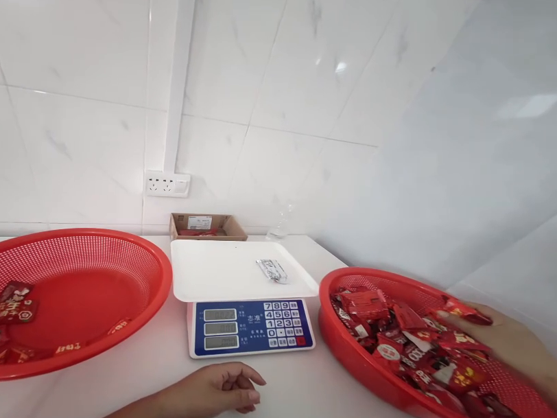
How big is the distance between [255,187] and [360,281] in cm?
43.5

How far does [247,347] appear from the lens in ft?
1.141

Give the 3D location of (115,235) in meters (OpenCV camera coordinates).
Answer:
(-0.339, 0.070, 0.381)

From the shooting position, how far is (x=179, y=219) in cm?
62.8

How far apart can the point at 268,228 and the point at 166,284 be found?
1.634 ft

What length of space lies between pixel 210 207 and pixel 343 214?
0.462m

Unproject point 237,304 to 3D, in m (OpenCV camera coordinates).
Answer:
(-0.071, 0.234, 0.380)

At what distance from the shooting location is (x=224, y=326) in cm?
34.8

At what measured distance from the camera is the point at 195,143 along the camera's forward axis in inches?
21.12

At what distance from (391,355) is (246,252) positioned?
13.54 inches

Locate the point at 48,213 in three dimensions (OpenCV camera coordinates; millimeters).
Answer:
(-590, 7, 421)

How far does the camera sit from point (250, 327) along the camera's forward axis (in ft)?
1.205

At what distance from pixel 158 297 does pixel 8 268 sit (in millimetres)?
344

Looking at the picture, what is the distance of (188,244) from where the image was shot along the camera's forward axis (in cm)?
47.4

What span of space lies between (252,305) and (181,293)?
140 mm

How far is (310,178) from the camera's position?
2.604 ft

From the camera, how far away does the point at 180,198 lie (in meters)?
0.585

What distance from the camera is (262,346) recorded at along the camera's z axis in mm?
362
